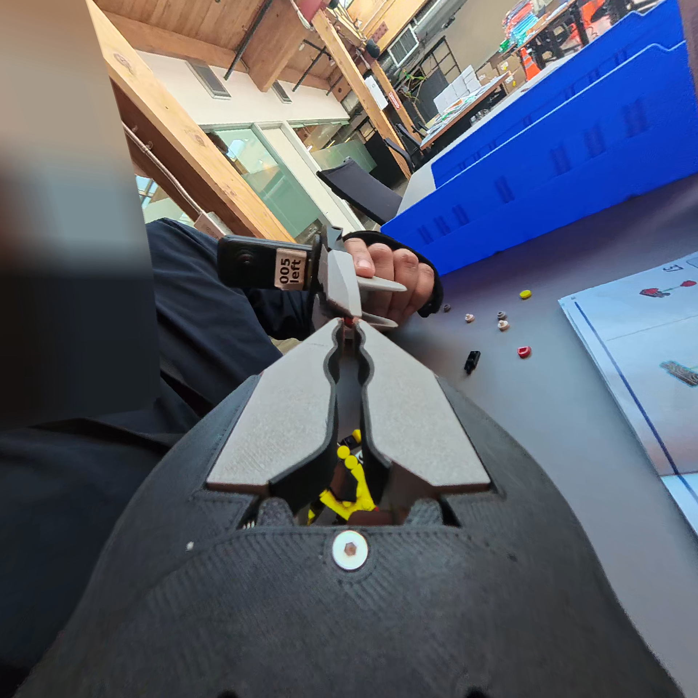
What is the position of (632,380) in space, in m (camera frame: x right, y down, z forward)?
(0.133, 0.015, 0.138)

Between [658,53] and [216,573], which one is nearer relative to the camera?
[216,573]

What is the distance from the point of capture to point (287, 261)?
27.9cm

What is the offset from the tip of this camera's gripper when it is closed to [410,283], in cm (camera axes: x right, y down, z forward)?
(5.3, -4.1, 9.4)

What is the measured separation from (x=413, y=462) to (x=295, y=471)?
0.028 meters

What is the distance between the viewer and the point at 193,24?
3.472 m

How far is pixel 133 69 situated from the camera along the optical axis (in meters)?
0.871

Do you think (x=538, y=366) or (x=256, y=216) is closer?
(x=538, y=366)

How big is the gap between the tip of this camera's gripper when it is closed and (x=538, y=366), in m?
0.138

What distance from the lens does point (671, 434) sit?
119mm

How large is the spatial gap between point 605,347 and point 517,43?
22.659ft

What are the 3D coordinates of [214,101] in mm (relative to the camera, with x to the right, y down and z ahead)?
(-1634, -3013, 3562)

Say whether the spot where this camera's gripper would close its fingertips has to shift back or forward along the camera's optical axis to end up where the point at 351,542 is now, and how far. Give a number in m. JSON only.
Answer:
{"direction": "back", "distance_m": 0.101}

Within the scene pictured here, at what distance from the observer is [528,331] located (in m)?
0.226

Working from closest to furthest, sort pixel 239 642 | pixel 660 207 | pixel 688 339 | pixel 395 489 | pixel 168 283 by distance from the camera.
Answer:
1. pixel 239 642
2. pixel 395 489
3. pixel 688 339
4. pixel 660 207
5. pixel 168 283

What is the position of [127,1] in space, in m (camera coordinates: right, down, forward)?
(-2.086, -3.261, 2.752)

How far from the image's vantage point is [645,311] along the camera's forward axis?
6.30 inches

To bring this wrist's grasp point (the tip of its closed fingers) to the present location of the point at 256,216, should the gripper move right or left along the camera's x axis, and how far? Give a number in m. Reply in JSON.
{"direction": "left", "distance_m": 0.324}

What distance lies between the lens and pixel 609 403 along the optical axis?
0.502ft

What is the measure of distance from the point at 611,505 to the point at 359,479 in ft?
0.387

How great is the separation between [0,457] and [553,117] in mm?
491

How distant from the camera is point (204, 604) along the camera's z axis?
0.044 meters

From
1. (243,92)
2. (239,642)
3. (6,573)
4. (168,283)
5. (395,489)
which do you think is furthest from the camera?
(243,92)

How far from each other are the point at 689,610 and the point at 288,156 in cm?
562.9

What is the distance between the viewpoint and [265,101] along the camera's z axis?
460.7 cm

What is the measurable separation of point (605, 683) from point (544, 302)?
0.816ft

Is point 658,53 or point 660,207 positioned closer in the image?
point 658,53
